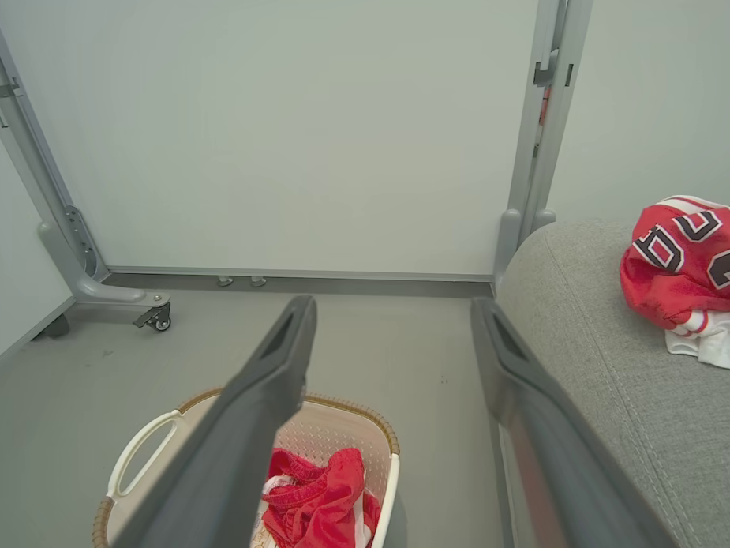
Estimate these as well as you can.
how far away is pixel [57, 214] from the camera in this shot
Approx. 81.9 cm.

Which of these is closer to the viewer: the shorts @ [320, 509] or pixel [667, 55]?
The shorts @ [320, 509].

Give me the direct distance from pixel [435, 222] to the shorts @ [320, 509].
Approx. 56.2 cm.

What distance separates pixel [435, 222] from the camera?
Approx. 80.2 cm.

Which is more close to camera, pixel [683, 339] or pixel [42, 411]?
Pixel [683, 339].

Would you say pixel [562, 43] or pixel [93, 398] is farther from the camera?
Pixel [93, 398].

